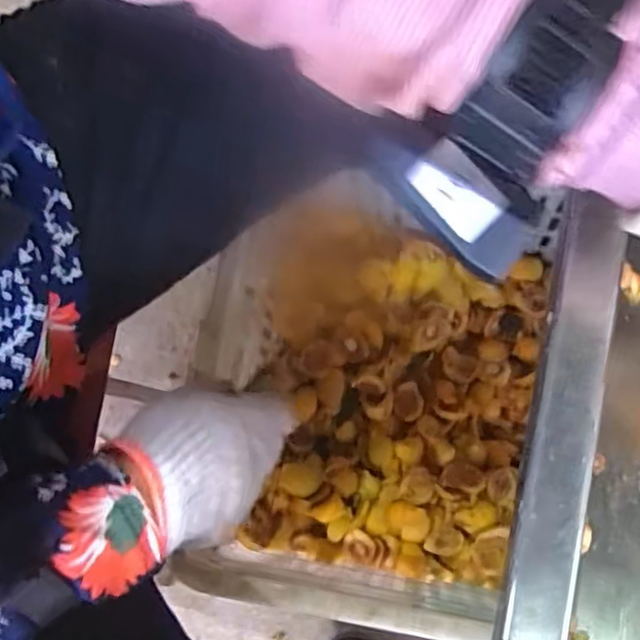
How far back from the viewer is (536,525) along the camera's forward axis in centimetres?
25.7

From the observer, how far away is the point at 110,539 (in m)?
0.314

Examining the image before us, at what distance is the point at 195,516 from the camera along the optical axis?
0.351 metres

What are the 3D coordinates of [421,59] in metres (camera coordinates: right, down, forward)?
(0.034, -0.082, 0.220)

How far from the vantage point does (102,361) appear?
0.508 meters

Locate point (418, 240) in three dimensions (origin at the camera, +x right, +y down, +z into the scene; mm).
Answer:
(104, -76, 671)

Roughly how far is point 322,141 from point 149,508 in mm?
249

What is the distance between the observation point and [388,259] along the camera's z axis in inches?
26.61

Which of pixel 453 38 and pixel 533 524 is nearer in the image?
pixel 453 38

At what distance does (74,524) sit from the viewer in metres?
0.308

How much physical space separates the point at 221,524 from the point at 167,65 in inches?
10.75

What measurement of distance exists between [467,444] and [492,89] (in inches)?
18.25

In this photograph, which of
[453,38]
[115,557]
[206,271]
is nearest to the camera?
[453,38]

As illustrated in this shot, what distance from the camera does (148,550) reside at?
1.082ft

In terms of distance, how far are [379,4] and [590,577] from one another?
10.36 inches

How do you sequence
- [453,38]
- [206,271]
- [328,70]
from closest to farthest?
[453,38] < [328,70] < [206,271]

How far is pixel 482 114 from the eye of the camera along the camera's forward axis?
233 millimetres

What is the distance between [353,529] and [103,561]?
0.295 m

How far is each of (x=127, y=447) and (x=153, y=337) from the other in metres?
0.502

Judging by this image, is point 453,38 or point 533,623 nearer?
point 453,38

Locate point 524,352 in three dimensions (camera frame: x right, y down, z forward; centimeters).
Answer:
(22.2, 3.8, 67.9)

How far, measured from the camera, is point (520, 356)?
26.81 inches

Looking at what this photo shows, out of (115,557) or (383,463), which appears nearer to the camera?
(115,557)
